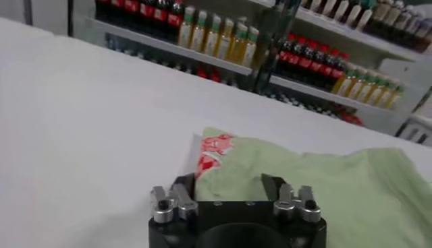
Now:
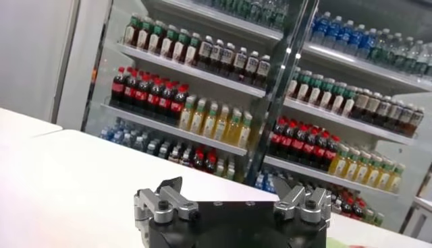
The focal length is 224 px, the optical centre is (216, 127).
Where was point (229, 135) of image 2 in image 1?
[234, 52]
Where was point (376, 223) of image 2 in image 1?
hidden
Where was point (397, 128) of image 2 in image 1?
[410, 43]
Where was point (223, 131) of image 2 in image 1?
[227, 48]
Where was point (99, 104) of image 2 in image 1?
[83, 17]
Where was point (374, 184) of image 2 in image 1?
[374, 103]
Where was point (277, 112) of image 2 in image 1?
[287, 26]
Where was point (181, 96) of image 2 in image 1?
[178, 7]
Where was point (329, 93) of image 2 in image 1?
[346, 2]
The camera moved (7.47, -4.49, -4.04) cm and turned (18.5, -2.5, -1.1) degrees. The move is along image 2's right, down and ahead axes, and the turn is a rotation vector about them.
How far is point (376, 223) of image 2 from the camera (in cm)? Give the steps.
Same point in image 1: hidden, so can't triangulate
Estimated depth ~ 134.8 cm
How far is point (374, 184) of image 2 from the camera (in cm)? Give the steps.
Same point in image 1: (374, 103)
Lens distortion: small
Without the rotation = (374, 103) rotated by (-18.5, 2.5, 1.1) degrees = (392, 180)
Parallax in x = 392 - 374 = 18 px
Pixels from centre = 392 - 216 = 176 px
Depth = (focal length * move right - pixels from centre * move ahead) / parallax = (224 * 7.47 - 176 * (-4.04)) / 18 = (1673.28 - (-711.04)) / 18 = 2384.32 / 18 = 132.5 cm
